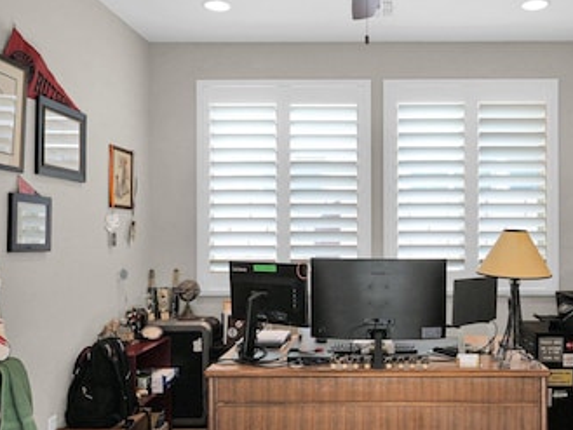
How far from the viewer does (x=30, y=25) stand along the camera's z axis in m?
3.36

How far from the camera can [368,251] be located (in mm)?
4686

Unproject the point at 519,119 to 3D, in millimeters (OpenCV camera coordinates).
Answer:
(1794, -737, 4566)

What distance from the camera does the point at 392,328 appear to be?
2.85m

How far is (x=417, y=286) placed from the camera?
2852mm

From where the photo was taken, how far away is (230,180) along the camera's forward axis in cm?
489

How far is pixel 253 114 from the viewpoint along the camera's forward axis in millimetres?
4875

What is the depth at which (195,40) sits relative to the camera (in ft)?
16.1

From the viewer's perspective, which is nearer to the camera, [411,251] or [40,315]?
[40,315]

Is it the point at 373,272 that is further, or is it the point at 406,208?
the point at 406,208

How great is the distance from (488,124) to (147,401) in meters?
3.13

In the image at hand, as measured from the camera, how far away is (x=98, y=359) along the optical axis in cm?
363

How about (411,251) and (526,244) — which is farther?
(411,251)

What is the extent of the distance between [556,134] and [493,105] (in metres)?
0.53

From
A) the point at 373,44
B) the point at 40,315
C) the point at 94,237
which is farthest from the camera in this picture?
the point at 373,44

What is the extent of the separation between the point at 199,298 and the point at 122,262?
72cm

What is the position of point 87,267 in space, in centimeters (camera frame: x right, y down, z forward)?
(-117, 32, 391)

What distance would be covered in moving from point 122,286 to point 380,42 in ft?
8.56

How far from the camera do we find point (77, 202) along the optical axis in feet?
12.5

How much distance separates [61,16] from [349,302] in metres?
2.27

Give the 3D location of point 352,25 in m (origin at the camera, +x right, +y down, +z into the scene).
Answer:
(0.48, -1.33, 4.35)

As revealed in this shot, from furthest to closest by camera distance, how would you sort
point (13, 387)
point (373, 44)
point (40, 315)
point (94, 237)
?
point (373, 44), point (94, 237), point (40, 315), point (13, 387)

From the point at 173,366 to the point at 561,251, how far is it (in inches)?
119
